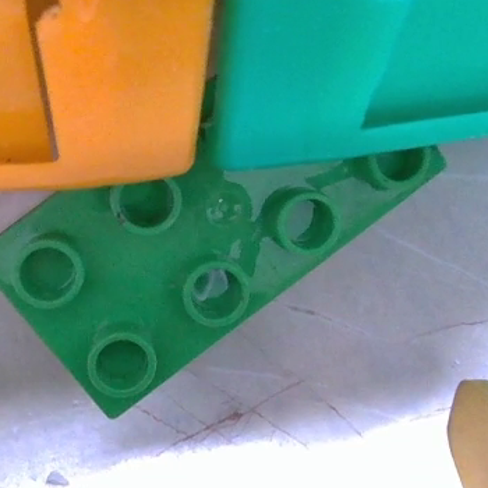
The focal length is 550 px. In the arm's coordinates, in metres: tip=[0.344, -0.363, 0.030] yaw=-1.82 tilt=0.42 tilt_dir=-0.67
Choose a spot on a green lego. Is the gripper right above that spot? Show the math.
Green lego: at (130, 278)
Where the gripper would land: (198, 393)
Offset right in the picture ≈ -0.013 m
Offset up in the picture ≈ 0.026 m
Picture right, in the arm's axes = (cos(yaw), sin(yaw)) = (cos(-1.82), sin(-1.82)) = (-0.247, -0.969)
Picture up, in the arm's axes = (-sin(yaw), cos(yaw)) = (0.969, -0.247)
Move = offset right × picture right + offset up × picture up = -0.013 × (-0.247, -0.969) + 0.026 × (0.969, -0.247) = (0.028, 0.006) m
Goal = tip + move = (0.344, -0.363) + (0.028, 0.006) = (0.372, -0.357) m
Length of the move = √(0.028² + 0.006²) = 0.029 m
Lined up (within 0.02 m)? 0.029 ≥ 0.02, so no
